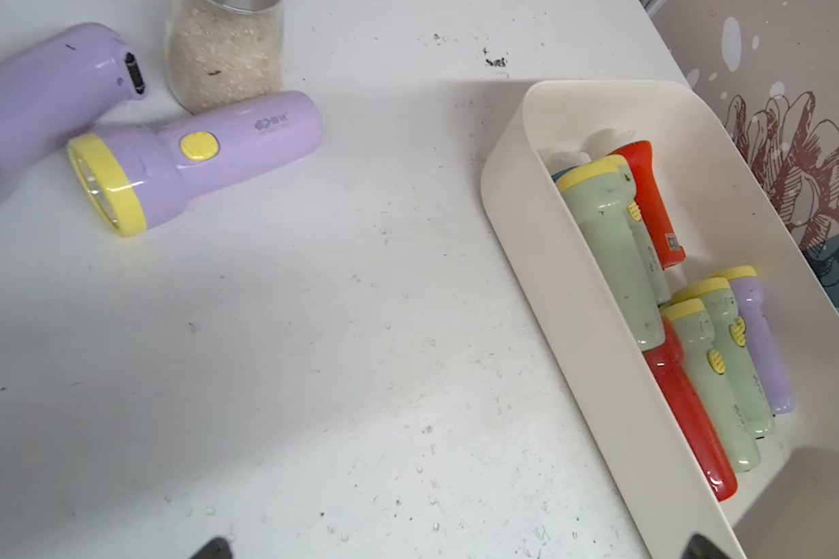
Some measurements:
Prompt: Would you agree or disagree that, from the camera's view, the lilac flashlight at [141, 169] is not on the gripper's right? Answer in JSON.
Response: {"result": "agree"}

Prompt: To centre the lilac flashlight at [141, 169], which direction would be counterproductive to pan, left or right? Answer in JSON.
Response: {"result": "right"}

